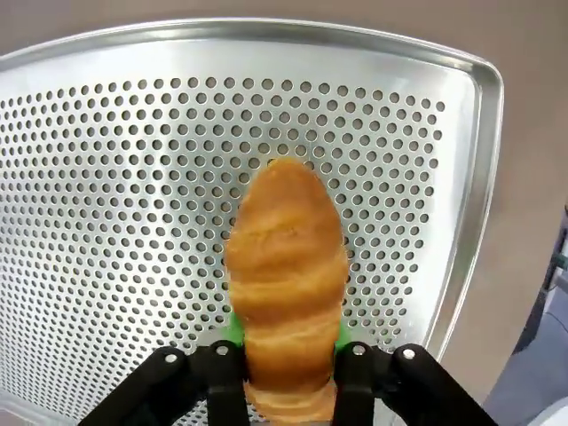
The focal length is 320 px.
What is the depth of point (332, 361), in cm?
11.1
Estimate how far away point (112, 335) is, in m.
0.170
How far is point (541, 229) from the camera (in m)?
0.157
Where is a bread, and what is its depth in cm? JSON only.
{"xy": [285, 250], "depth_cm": 10.2}
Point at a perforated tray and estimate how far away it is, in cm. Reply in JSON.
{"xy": [138, 130], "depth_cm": 13.4}
